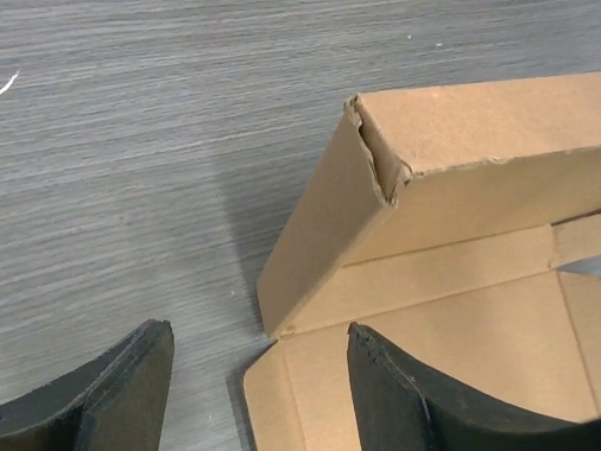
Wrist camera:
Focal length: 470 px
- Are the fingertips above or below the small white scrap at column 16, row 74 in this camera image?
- Below.
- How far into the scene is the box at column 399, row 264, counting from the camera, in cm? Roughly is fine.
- About 26 centimeters.
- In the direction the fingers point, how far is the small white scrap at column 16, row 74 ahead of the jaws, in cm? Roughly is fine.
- About 14 centimeters.
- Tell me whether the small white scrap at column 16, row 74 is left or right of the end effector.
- Left.
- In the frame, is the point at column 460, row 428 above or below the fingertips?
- Below.
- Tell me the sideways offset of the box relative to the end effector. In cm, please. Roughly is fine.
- Right 8 centimeters.
